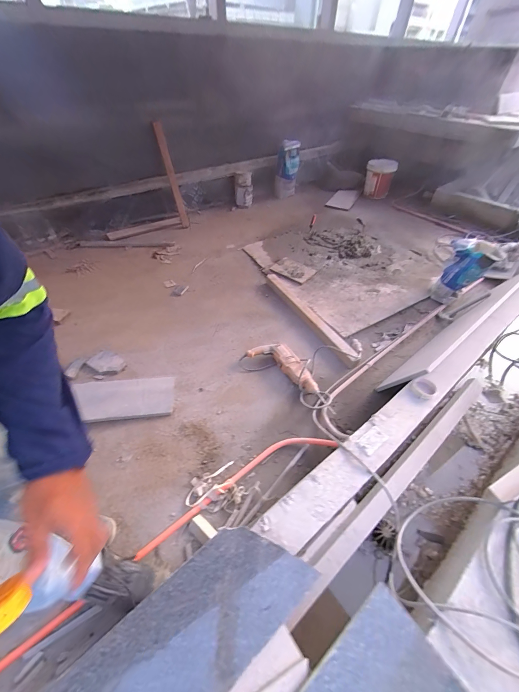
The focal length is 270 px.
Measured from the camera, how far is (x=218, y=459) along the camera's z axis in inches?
41.15

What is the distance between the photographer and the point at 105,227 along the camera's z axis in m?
2.10

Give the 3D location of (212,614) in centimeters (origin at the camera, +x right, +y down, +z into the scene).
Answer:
(-10.0, 56.9, 56.7)

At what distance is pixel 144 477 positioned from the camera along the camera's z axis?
99.7 cm

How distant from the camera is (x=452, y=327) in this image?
1.53 m

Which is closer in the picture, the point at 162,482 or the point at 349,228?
the point at 162,482

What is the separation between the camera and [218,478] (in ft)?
3.25

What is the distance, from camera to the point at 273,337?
1.56 m

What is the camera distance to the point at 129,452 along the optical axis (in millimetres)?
1049

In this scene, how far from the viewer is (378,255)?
207.6 centimetres

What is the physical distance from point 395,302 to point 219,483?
57.69 inches

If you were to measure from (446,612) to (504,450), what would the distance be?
733 millimetres

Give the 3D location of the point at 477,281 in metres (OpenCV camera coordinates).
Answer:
(1.437, -0.422, 1.764)

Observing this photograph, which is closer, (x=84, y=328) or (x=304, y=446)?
(x=304, y=446)

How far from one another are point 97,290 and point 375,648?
2.01 meters

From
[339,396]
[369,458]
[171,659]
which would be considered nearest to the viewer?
[171,659]

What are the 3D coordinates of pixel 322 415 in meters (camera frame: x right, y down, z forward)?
(0.275, 0.302, 1.162)

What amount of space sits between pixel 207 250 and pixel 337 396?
149.1 centimetres

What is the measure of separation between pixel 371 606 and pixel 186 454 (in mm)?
728

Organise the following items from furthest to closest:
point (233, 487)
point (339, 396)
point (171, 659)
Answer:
point (339, 396), point (233, 487), point (171, 659)

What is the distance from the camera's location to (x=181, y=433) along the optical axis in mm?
1110

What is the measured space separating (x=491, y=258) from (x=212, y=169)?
216.7 centimetres

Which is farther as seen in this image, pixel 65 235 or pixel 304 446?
pixel 65 235
